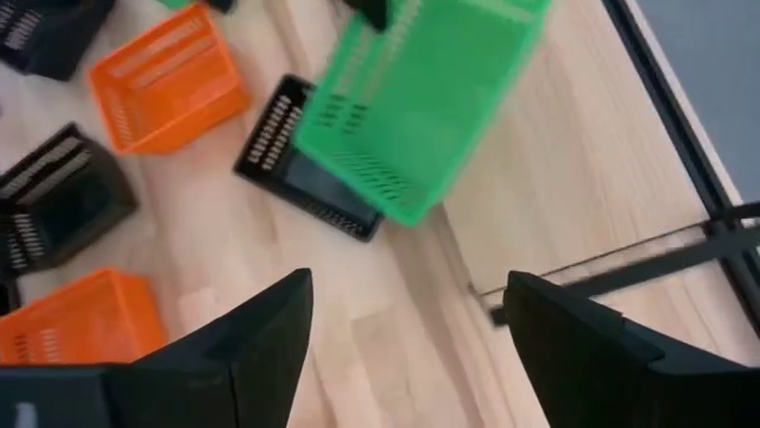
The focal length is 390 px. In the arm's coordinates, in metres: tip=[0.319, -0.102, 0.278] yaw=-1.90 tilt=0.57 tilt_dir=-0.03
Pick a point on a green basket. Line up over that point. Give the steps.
Green basket: pixel (416, 96)
Going straight down, the gripper lands at: (440, 286)
Gap right in the picture: about -0.011 m
Gap up in the picture: about 0.135 m
Picture right, in the arm's axes = (cos(yaw), sin(yaw)) = (cos(-1.90), sin(-1.90)) = (-0.323, -0.946)
Picture up, in the arm's axes = (-sin(yaw), cos(yaw)) = (0.946, -0.323)
Move = gap right * picture right + gap up * picture up = -0.011 * (-0.323, -0.946) + 0.135 * (0.946, -0.323) = (0.131, -0.033) m
Goal = tip + move = (0.319, -0.102) + (0.131, -0.033) = (0.450, -0.135) m
Length of the move = sqrt(0.131^2 + (-0.033)^2) = 0.135 m
Lined up already (within 0.02 m)? 0.135 >= 0.02, so no
